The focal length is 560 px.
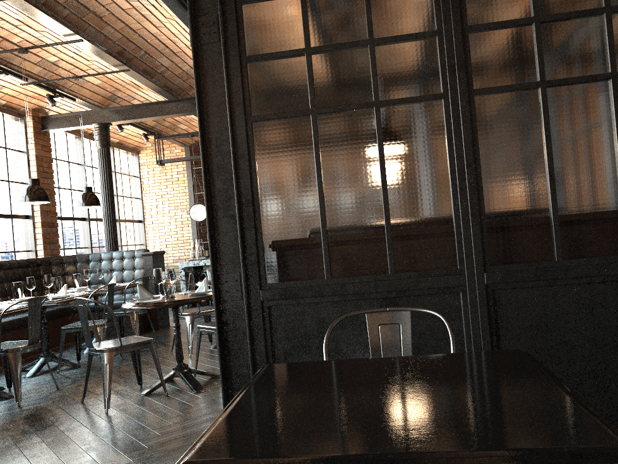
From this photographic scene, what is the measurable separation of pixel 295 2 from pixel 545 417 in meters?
2.30

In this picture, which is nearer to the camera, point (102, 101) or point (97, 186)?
point (102, 101)

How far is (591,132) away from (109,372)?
3.54m

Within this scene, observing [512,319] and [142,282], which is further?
[142,282]

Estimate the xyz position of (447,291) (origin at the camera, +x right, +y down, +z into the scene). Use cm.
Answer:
(66, 28, 266)

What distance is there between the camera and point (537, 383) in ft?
4.38

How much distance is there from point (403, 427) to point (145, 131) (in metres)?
10.4

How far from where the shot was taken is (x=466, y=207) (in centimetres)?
264

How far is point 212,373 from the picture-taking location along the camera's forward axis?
4.89 m

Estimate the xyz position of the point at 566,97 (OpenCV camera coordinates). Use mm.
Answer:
(1193, -623, 2601)

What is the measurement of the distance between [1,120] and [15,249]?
1.95 meters

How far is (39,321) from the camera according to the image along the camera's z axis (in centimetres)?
482

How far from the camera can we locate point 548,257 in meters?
2.61

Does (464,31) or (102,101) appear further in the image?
(102,101)

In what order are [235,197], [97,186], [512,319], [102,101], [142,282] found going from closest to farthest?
[512,319], [235,197], [142,282], [102,101], [97,186]

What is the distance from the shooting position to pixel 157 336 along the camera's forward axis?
7607mm

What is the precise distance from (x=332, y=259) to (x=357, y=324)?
34 cm

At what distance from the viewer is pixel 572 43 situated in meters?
2.60

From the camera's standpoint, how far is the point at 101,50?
6348 millimetres

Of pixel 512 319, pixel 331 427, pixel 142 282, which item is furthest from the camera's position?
pixel 142 282

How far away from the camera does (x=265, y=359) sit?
2765mm

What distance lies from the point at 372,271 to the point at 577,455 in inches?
70.8

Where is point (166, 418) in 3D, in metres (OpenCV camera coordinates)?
(-0.97, 1.28, 3.83)
